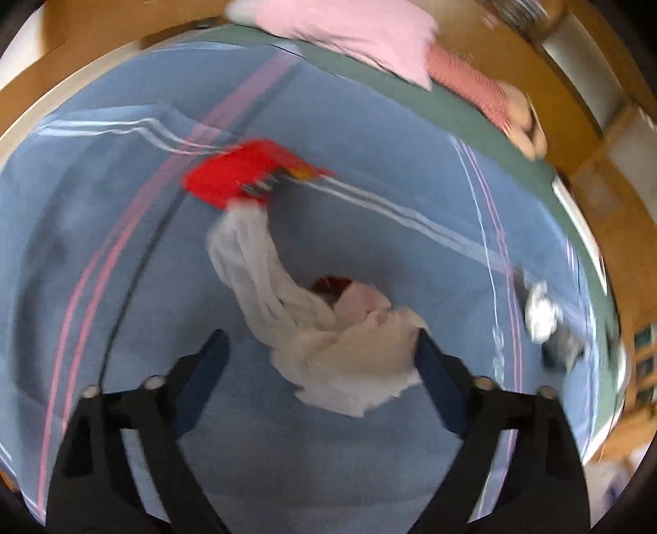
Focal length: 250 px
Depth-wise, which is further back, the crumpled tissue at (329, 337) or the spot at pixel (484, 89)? the spot at pixel (484, 89)
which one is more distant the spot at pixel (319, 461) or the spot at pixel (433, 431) the spot at pixel (433, 431)
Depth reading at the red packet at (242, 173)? approx. 12.6cm
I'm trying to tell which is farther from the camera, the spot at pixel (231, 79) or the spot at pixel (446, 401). the spot at pixel (231, 79)
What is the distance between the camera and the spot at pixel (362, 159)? approx. 22.5cm
